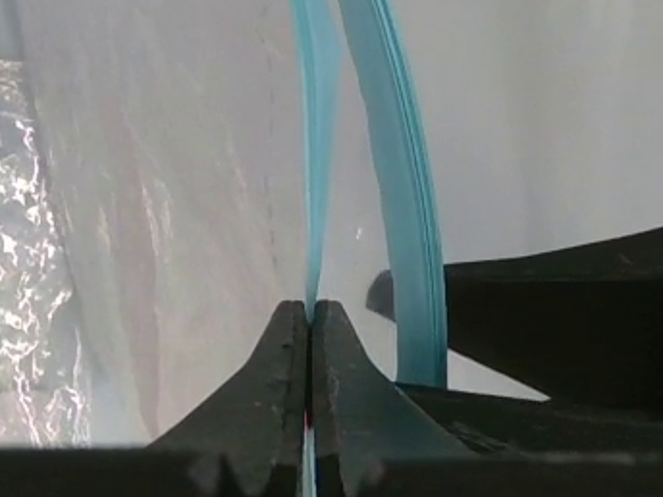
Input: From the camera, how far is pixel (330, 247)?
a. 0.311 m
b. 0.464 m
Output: b
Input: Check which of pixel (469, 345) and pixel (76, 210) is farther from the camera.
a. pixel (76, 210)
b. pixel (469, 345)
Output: a
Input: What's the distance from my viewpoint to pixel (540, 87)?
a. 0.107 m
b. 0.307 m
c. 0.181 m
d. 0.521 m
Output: d
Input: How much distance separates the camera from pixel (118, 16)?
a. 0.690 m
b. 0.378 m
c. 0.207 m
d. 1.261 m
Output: b
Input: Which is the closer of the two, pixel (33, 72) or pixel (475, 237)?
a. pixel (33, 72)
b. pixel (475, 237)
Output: a
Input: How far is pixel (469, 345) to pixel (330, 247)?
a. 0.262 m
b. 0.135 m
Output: a
